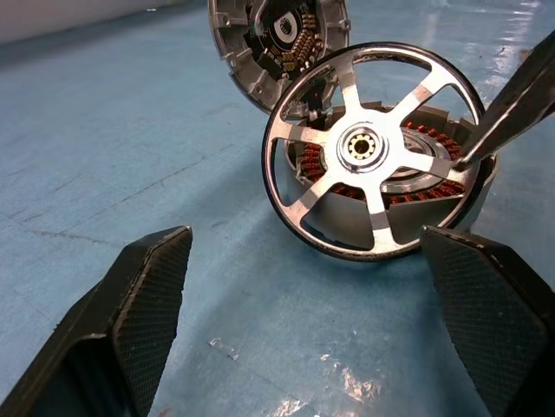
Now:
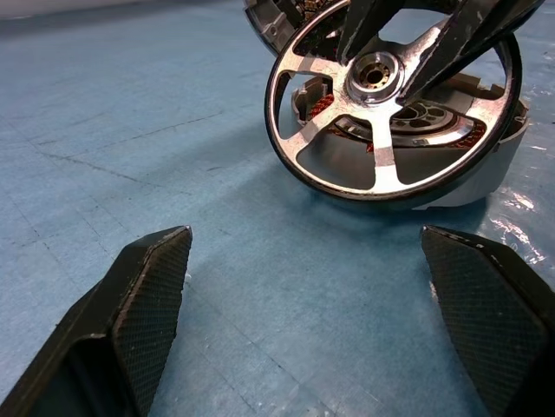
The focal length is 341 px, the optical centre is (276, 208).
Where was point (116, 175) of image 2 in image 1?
[120, 247]
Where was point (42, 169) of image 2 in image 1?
[38, 251]
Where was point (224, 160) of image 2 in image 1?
[222, 213]
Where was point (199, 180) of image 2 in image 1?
[205, 240]
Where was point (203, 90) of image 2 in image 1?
[177, 134]
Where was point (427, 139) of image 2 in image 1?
[416, 182]
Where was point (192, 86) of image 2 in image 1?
[164, 130]
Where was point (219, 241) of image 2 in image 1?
[246, 305]
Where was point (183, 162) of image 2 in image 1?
[183, 222]
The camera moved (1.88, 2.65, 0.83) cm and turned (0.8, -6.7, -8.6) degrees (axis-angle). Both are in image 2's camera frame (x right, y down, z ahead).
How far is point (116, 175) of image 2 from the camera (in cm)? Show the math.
Match in image 1: (120, 247)
Lens distortion: small
With the camera's turn undone = (120, 247) rotated by (-0.8, 6.7, 8.6) degrees = (162, 230)
Parallax in y = 230 − 175 = 55 px
Pixels from centre = 230 − 208 = 22 px
Depth = (focal length × move down − pixels from centre × move ahead) / parallax = (341 × 2.65 − 22 × 0.83) / 55 = (903.65 − 18.26) / 55 = 885.39 / 55 = 16.1 cm
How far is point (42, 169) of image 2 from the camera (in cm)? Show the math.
Match in image 1: (38, 251)
Lens distortion: small
With the camera's turn undone = (38, 251) rotated by (-0.8, 6.7, 8.6) degrees = (89, 222)
Parallax in y = 222 − 169 = 53 px
Pixels from centre = 222 − 208 = 14 px
Depth = (focal length × move down − pixels from centre × move ahead) / parallax = (341 × 2.65 − 14 × 0.83) / 53 = (903.65 − 11.62) / 53 = 892.03 / 53 = 16.8 cm
